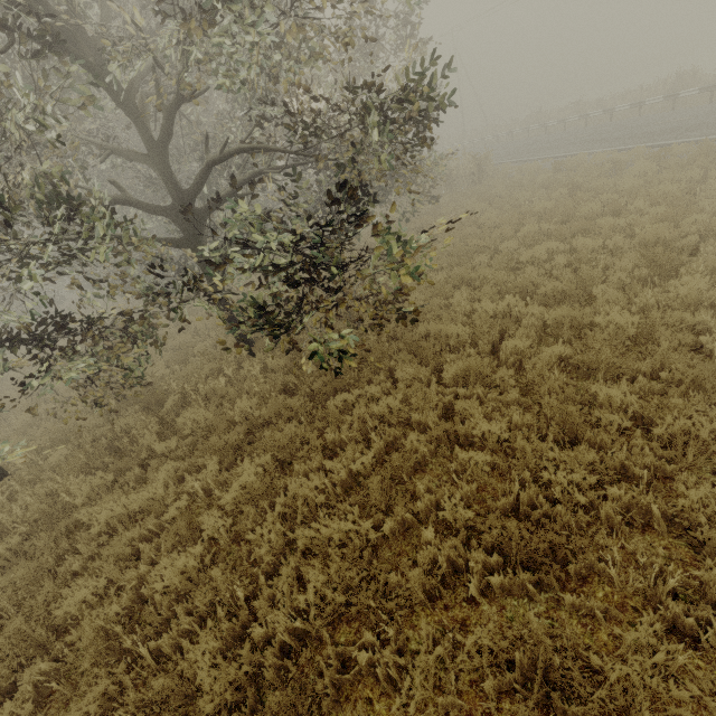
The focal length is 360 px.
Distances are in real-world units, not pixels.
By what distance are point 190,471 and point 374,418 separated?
3734 mm

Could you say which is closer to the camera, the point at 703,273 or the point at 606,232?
the point at 703,273

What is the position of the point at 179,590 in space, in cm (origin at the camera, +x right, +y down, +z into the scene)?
(-211, 275, 423)

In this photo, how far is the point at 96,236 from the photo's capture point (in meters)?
4.38

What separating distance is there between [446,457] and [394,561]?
1.64 meters

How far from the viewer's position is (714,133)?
1374 centimetres

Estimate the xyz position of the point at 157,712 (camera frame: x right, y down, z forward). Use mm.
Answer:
(-1937, 3415, 3453)

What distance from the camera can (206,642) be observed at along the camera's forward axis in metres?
3.73

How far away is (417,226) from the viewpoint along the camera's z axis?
16.1 m

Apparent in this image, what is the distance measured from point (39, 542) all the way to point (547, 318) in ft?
30.8

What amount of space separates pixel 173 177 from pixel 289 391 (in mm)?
5400

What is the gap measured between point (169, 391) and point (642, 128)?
25.0 metres

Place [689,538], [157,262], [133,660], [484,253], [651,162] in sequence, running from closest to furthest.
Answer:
[689,538], [133,660], [157,262], [484,253], [651,162]

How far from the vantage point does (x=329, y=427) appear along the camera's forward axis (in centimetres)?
620

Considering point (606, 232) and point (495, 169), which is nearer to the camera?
point (606, 232)

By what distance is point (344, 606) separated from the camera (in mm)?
3705

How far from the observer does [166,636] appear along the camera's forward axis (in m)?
4.03

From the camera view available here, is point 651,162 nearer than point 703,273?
No

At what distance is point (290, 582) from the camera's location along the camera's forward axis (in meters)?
4.05

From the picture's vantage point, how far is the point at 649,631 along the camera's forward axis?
2.75 metres

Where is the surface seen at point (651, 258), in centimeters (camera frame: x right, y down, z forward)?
(598, -202, 729)

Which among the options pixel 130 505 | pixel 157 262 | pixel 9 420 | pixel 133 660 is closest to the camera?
pixel 133 660
